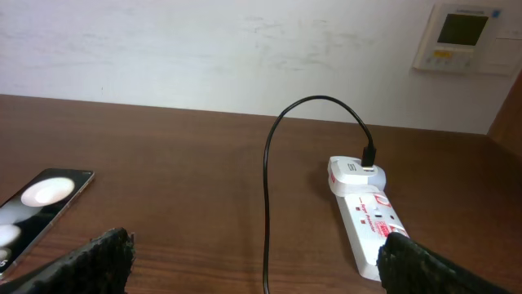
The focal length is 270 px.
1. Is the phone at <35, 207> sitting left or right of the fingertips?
Left.
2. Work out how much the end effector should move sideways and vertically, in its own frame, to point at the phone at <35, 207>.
27.1 cm to the left and 12.7 cm down.
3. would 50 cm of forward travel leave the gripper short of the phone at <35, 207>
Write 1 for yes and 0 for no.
0
